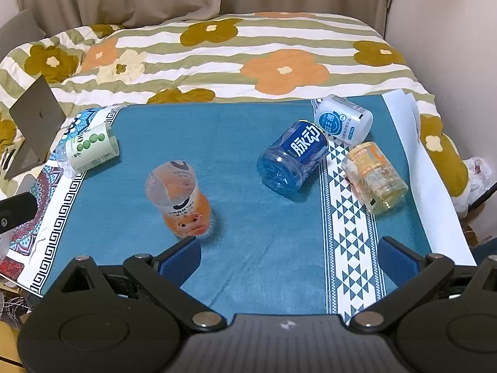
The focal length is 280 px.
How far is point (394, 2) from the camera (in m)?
1.137
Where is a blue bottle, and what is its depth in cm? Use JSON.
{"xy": [285, 165], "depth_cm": 32.9}
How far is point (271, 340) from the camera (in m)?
0.051
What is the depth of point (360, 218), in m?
0.350
